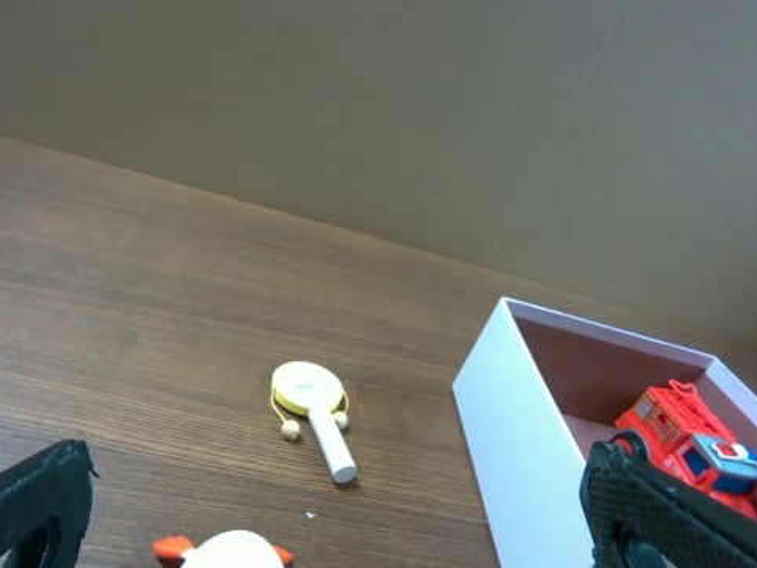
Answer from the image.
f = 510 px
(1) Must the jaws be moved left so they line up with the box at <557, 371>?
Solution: no
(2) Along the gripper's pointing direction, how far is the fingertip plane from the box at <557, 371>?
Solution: That'd be 25.8 cm.
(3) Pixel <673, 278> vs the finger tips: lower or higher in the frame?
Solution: Pixel <673, 278> is higher in the frame.
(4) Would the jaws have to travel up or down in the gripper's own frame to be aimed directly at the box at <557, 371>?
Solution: Go down.
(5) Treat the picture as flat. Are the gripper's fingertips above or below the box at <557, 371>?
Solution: The gripper's fingertips appear below the box at <557, 371> in the picture.
